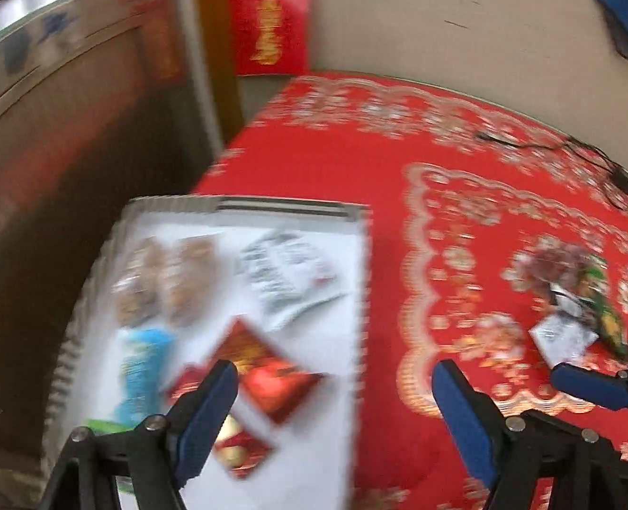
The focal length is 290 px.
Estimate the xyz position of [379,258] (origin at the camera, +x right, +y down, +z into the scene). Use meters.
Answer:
(0.055, 0.003, 0.240)

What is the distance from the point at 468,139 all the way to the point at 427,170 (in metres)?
0.133

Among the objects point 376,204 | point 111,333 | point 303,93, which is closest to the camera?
point 111,333

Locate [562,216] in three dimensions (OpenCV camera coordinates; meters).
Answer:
(0.329, -0.062, 0.281)

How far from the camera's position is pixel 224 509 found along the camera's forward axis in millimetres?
123

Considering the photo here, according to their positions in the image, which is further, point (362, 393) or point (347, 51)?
point (347, 51)

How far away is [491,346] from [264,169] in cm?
28.6

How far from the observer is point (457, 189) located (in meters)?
0.296

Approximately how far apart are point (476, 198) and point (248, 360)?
28.5 centimetres

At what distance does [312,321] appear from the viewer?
0.204 metres

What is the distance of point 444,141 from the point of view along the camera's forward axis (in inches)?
14.08

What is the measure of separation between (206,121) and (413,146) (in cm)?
47.0

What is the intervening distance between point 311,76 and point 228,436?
0.587m

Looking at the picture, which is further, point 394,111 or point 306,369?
point 394,111

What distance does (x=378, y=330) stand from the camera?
0.666 ft

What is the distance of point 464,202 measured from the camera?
0.929ft

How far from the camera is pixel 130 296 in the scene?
18.8 cm

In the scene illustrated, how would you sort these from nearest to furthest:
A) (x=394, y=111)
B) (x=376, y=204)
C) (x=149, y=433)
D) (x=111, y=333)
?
(x=149, y=433)
(x=111, y=333)
(x=376, y=204)
(x=394, y=111)

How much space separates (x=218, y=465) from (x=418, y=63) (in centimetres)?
68.8

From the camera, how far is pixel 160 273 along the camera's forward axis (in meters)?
0.195

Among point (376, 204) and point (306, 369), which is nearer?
point (306, 369)

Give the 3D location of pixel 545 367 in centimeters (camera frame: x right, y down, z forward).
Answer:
(19.6, 9.1, 17.4)

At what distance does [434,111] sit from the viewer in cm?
41.8
